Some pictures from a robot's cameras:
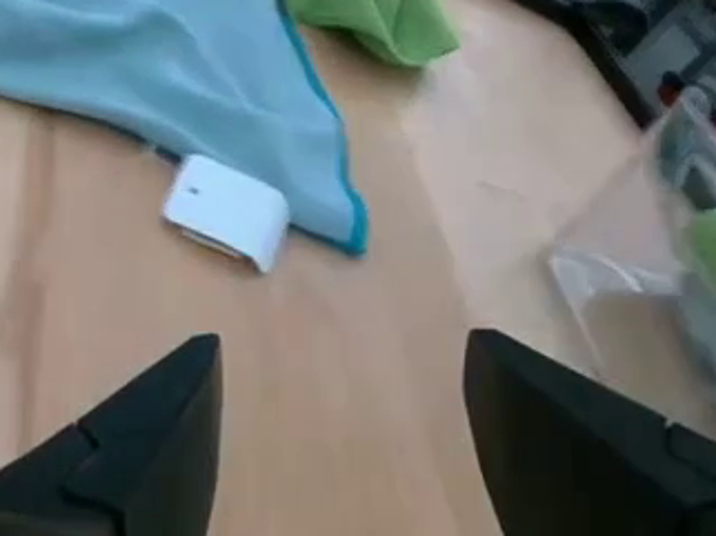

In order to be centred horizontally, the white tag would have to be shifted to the right.
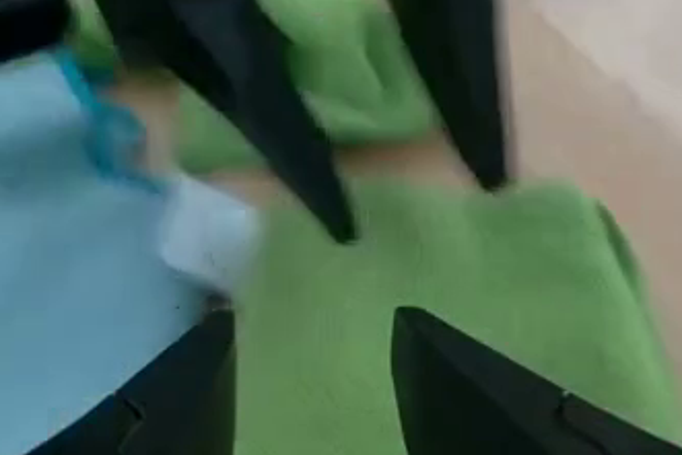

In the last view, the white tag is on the left.
